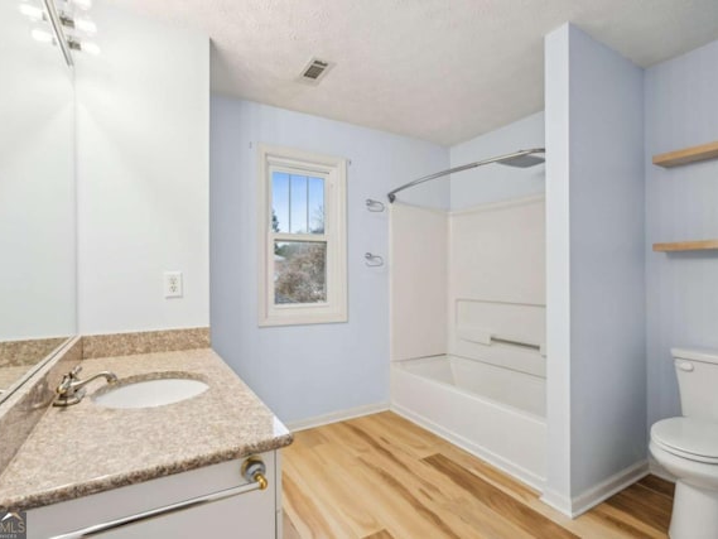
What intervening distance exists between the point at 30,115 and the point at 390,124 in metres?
2.42

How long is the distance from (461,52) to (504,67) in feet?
1.12

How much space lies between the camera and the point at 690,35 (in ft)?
6.17

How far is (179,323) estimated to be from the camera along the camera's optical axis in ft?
5.59

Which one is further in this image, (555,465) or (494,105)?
(494,105)

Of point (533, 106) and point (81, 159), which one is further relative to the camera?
point (533, 106)

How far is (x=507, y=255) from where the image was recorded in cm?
292

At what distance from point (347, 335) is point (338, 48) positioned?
1996 millimetres

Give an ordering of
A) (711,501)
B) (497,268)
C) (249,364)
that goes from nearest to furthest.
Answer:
(711,501) < (249,364) < (497,268)

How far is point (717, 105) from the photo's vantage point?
1932 mm

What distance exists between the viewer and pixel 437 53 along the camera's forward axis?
1.99m

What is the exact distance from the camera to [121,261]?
1583mm

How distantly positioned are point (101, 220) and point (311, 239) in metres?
1.48

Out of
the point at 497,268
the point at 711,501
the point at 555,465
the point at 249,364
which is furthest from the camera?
the point at 497,268

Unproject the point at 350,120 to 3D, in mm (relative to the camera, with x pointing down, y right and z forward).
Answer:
(-1209, -75, 2851)

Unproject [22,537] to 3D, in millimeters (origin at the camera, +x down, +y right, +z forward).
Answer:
(483, -608, 616)

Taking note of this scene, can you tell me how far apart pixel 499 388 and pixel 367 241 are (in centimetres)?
162

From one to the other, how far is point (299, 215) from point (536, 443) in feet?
7.15

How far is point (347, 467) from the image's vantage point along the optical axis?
2.14 m

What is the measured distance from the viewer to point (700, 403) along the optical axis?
1.79 m

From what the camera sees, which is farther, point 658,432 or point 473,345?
point 473,345

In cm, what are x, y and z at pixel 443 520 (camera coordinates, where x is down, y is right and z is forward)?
(120, 40, 169)

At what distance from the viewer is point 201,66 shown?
5.82 ft
